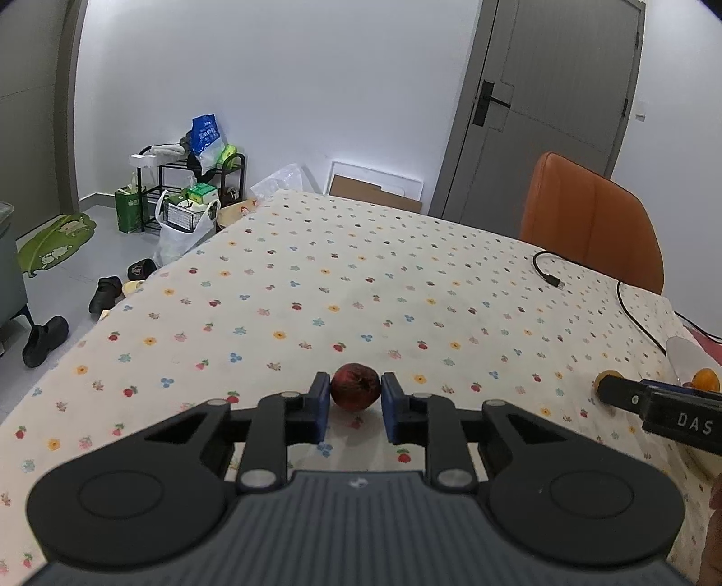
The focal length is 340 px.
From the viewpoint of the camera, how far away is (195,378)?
0.527 ft

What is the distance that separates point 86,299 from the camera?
46.61 inches

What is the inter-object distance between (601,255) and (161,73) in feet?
7.33

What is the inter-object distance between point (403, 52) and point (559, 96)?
777mm

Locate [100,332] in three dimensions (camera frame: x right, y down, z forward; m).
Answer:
(-0.161, 0.020, 0.165)

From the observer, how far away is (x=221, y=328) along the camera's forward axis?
197mm

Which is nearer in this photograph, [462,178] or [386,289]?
[386,289]

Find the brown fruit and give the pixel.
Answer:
(611, 373)

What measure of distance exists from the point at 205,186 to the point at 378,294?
4.841ft

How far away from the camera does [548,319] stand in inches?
11.11

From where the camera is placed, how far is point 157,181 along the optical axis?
172.4 cm

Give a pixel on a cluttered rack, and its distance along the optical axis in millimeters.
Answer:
(194, 189), 1395 millimeters

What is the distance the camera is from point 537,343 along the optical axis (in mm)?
248

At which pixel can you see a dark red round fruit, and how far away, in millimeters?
(355, 393), 146 millimeters

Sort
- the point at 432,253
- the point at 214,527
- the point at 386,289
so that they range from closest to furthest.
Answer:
1. the point at 214,527
2. the point at 386,289
3. the point at 432,253

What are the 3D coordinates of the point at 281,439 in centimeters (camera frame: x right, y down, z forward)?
(-1.9, 3.4, 7.6)

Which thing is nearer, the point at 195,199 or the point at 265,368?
the point at 265,368

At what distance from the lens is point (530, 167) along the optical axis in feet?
4.56

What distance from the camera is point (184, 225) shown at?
1.38 m

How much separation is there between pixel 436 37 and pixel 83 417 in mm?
1715
